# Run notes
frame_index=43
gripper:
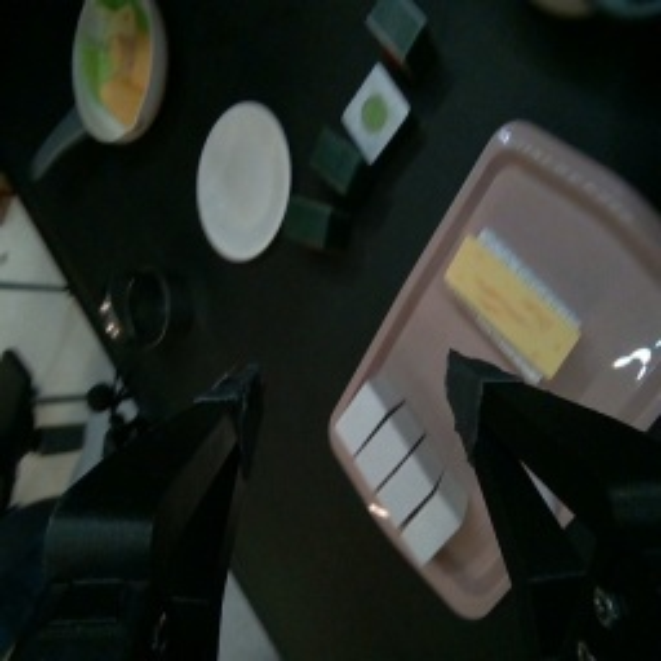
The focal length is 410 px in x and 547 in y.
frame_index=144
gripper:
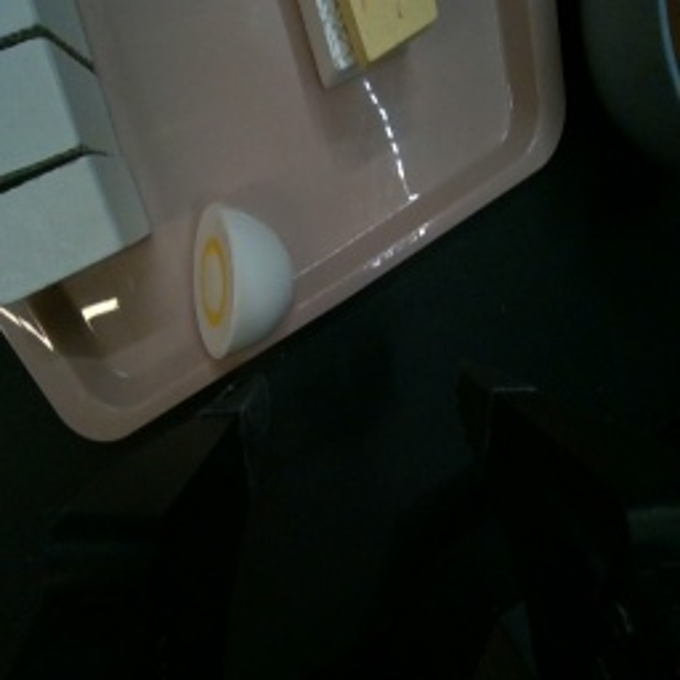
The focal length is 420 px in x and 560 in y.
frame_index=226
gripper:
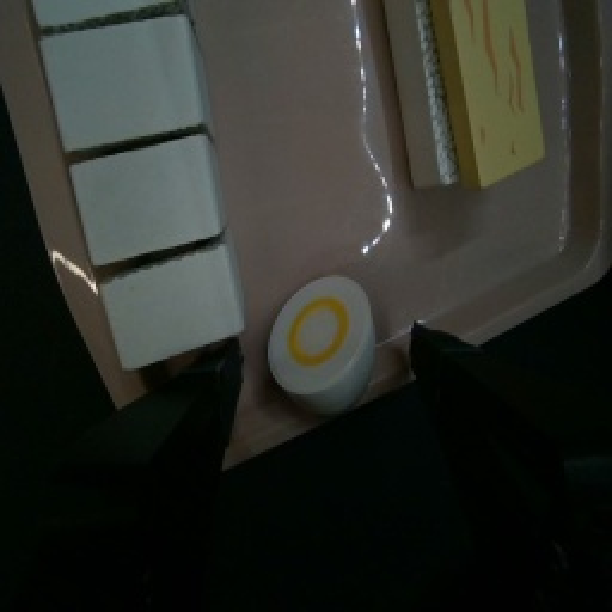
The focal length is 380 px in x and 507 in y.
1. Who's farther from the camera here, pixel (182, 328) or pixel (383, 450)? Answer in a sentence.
Of pixel (182, 328) and pixel (383, 450), the one with the larger depth is pixel (383, 450).
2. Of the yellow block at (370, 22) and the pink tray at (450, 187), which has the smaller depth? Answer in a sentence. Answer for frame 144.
Out of the yellow block at (370, 22) and the pink tray at (450, 187), closest to the camera is the yellow block.
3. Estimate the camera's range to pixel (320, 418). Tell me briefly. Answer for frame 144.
The distance from the camera to pixel (320, 418) is 16 cm.
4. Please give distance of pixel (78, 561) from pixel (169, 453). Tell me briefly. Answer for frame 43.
From pixel (78, 561) to pixel (169, 453) it is 2 cm.
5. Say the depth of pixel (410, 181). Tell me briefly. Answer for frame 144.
The distance from the camera to pixel (410, 181) is 16 cm.
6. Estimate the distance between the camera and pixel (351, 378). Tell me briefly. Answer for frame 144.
The picture puts pixel (351, 378) at a depth of 17 cm.
